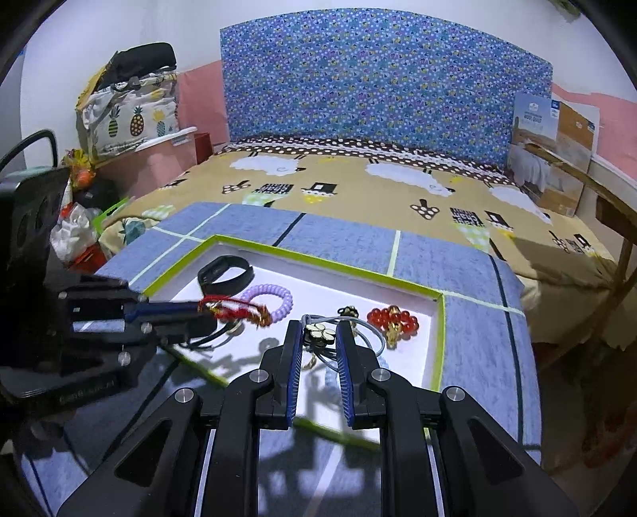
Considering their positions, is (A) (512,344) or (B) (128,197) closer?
(A) (512,344)

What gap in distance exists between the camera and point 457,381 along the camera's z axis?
0.169 meters

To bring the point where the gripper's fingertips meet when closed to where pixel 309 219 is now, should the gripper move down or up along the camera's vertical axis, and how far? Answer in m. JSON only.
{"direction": "up", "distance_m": 0.113}

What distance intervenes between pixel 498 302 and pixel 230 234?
385 mm

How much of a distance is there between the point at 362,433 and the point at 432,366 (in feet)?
0.249

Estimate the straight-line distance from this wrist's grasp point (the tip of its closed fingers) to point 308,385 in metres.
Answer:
0.074

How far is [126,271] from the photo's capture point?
287 millimetres

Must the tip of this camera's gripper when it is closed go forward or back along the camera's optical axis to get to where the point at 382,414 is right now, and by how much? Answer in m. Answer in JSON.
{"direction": "back", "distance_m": 0.064}

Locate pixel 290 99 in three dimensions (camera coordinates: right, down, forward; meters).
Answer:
(-0.146, -0.935, 1.131)

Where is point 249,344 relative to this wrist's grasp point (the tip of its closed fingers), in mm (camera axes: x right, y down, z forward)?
(-62, 33, 77)

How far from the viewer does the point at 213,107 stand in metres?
1.211

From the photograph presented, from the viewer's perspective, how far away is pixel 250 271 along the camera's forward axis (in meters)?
0.269

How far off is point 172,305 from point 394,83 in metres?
1.350

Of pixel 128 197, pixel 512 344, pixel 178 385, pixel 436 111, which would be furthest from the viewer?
pixel 436 111

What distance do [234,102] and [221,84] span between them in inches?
6.31

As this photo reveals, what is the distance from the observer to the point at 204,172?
86.4cm

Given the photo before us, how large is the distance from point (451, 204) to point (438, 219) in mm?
145

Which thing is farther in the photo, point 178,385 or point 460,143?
point 460,143

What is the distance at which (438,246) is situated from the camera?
12.82 inches

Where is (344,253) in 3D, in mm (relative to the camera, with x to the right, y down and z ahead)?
(36, -17, 312)

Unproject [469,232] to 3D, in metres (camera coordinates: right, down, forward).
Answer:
(0.367, -0.085, 0.505)

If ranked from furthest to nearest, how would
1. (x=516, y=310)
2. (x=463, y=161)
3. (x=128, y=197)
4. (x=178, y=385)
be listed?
(x=463, y=161), (x=128, y=197), (x=516, y=310), (x=178, y=385)

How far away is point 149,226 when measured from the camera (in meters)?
0.564

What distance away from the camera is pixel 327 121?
117.2cm

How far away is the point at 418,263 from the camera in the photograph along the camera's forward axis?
29.5cm

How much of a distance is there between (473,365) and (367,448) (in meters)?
0.123

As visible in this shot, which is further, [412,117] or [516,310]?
[412,117]
